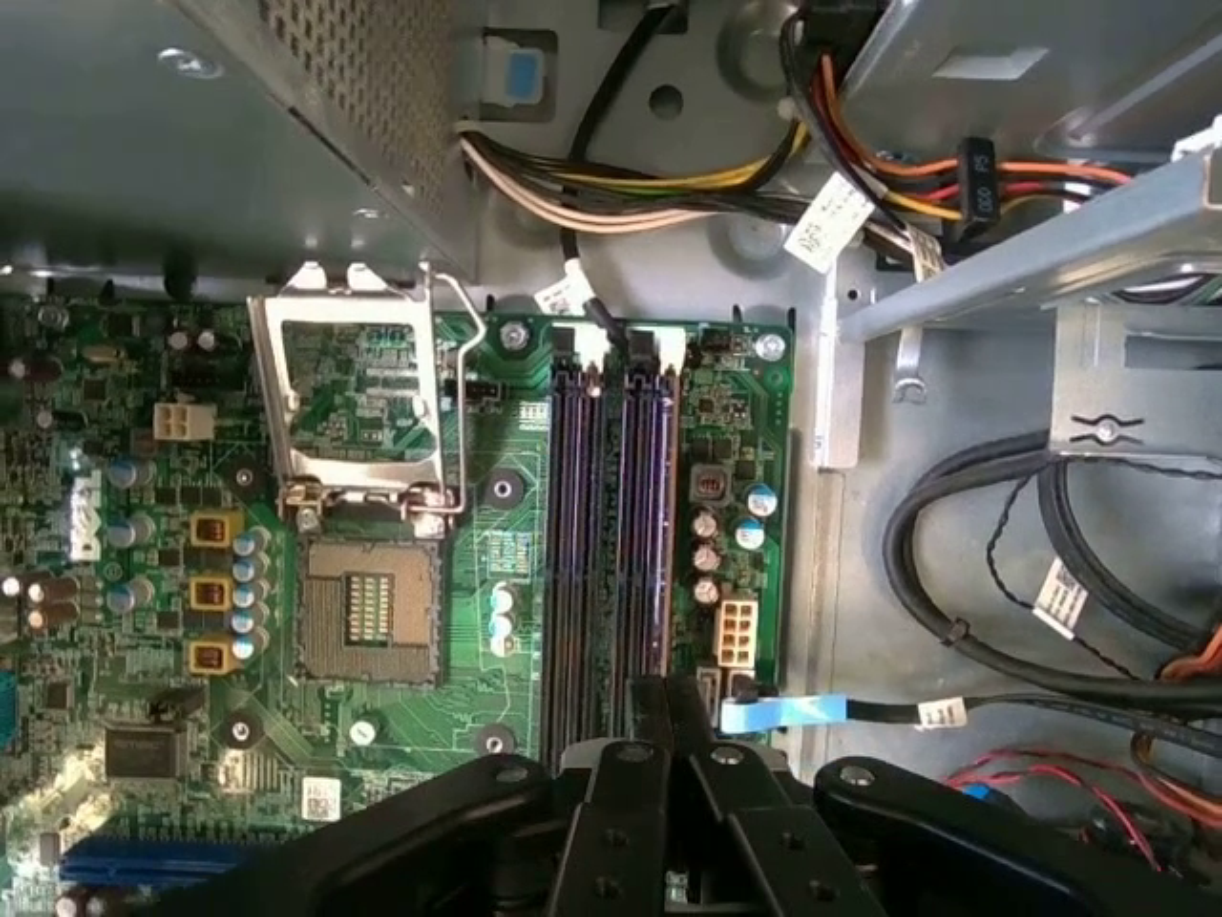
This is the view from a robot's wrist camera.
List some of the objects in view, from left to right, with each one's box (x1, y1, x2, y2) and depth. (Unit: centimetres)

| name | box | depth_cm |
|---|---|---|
| green motherboard | [0, 298, 792, 915] | 22.0 |
| silver metal bracket | [248, 262, 487, 537] | 21.2 |
| perforated metal drive cage | [258, 0, 453, 214] | 13.3 |
| thick black cable | [559, 4, 674, 346] | 21.7 |
| thick black cable | [779, 11, 907, 233] | 16.1 |
| silver metal bracket | [840, 143, 1222, 340] | 8.4 |
| thick black cable | [846, 693, 1222, 758] | 18.7 |
| thick black cable | [882, 453, 1222, 709] | 22.4 |
| silver metal bracket | [892, 325, 928, 405] | 18.5 |
| thick black cable | [916, 430, 1222, 651] | 21.4 |
| thick black cable | [1037, 458, 1216, 653] | 19.7 |
| silver metal bracket | [1050, 304, 1222, 457] | 17.1 |

